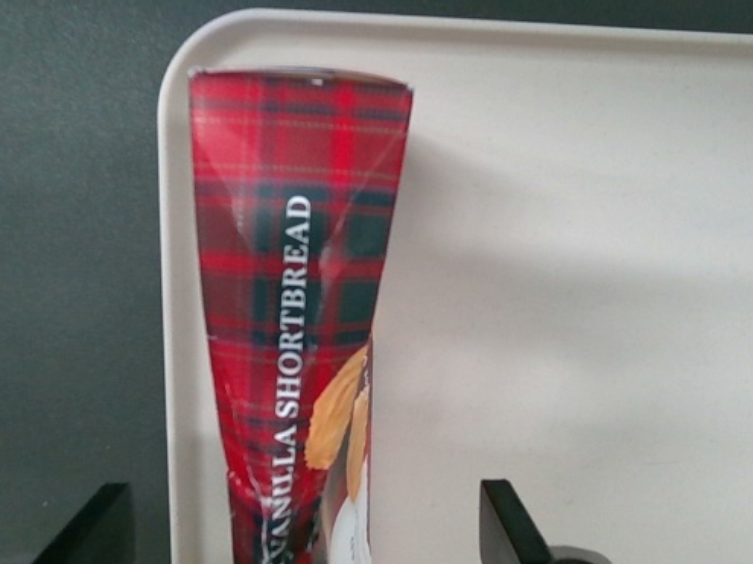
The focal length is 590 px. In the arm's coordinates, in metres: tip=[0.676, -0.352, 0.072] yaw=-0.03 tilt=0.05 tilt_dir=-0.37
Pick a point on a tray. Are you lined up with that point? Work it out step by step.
Tray: pixel (604, 312)
Spot straight below the gripper: (302, 487)
Offset right in the image ≈ 0.113 m
Offset up in the image ≈ 0.034 m
Image right, in the arm's axes = (cos(yaw), sin(yaw)) = (cos(-0.03), sin(-0.03)) = (1.000, -0.030)
Image up, in the arm's axes = (-sin(yaw), cos(yaw)) = (0.030, 1.000)
Move = offset right · image right + offset up · image up = 0.113 · (1.000, -0.030) + 0.034 · (0.030, 1.000) = (0.114, 0.031) m
Goal = tip + move = (0.676, -0.352) + (0.114, 0.031) = (0.790, -0.321) m
Distance to move = √(0.114² + 0.031²) = 0.118 m
Lined up (within 0.02 m)? 0.118 ≥ 0.02, so no
